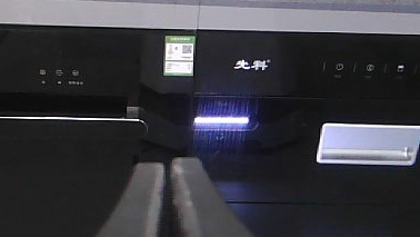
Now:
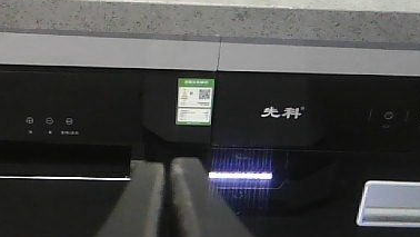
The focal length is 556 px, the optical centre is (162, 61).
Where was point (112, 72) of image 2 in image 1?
[111, 31]
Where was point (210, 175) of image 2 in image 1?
[196, 120]
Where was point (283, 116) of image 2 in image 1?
[253, 68]
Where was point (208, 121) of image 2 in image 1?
[190, 72]
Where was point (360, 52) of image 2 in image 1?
[314, 13]
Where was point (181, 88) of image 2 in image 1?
[168, 44]
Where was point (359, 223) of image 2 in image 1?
[319, 160]
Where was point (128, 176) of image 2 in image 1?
[124, 119]
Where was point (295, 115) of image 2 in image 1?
[262, 67]
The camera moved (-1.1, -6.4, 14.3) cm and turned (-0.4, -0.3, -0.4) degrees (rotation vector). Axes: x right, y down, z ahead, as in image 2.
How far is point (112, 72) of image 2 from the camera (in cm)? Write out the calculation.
Same point in image 1: (111, 31)
Lens distortion: small
Without the rotation = (111, 31) rotated by (0.4, 0.3, 0.4) degrees = (114, 27)
Parallax in y = 27 - 72 = -45 px
Pixels from centre = 27 - 61 = -34 px
Depth = (focal length * move down - pixels from centre * move ahead) / parallax = (556 * (-6.4) - (-34) * 14.3) / (-45) = (-3558.4 - (-486.2)) / (-45) = -3072.2 / (-45) = 68.3 cm
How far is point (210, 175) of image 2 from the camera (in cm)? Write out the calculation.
Same point in image 1: (196, 120)
Lens distortion: small
Without the rotation = (196, 120) rotated by (0.4, 0.3, 0.4) degrees = (198, 116)
Parallax in y = 116 - 175 = -59 px
Pixels from centre = 116 - 61 = 55 px
Depth = (focal length * move down - pixels from centre * move ahead) / parallax = (556 * (-6.4) - 55 * 14.3) / (-59) = (-3558.4 - 786.5) / (-59) = -4344.9 / (-59) = 73.6 cm
